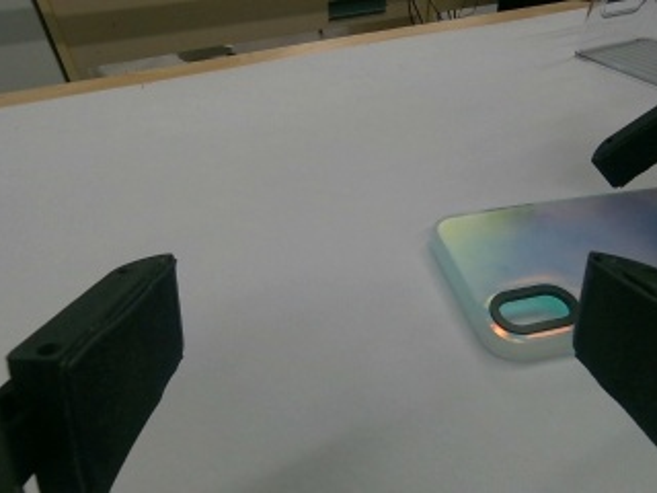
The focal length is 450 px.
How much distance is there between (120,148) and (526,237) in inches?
9.60

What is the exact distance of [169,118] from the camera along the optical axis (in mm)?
315

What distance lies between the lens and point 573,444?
13.5 centimetres

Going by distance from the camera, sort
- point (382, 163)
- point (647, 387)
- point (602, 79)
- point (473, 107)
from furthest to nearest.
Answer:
point (602, 79), point (473, 107), point (382, 163), point (647, 387)

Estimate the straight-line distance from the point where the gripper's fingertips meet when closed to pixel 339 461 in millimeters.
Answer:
60

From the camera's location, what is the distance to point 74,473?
0.203 ft

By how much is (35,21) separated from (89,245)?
1.24m

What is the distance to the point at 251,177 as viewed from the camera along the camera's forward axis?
10.01 inches

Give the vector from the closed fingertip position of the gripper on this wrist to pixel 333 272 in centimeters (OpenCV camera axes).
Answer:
(-0.8, 0.4, 8.1)

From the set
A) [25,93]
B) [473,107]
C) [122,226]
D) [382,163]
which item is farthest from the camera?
[25,93]

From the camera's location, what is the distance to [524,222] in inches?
8.15

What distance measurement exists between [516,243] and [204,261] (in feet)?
0.46

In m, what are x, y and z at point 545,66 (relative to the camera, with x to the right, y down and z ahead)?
(0.182, -0.152, 0.373)

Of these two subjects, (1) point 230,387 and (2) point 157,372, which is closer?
(2) point 157,372

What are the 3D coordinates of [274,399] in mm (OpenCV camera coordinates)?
(-18, 51, 149)

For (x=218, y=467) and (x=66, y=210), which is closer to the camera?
(x=218, y=467)

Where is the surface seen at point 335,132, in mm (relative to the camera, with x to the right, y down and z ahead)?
(5, -75, 293)

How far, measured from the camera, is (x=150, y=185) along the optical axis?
0.25 metres

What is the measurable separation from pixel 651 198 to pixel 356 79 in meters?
0.23

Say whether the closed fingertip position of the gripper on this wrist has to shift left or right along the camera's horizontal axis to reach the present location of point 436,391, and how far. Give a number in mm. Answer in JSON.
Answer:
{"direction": "right", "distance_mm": 26}

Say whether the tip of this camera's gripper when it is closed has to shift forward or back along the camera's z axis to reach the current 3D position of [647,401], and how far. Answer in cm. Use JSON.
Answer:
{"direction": "back", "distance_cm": 3.8}

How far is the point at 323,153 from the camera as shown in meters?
0.27

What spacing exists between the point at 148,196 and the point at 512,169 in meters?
0.20

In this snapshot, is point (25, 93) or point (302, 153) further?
point (25, 93)

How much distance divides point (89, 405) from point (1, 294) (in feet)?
0.54

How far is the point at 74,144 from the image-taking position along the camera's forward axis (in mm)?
289

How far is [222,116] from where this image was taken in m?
0.32
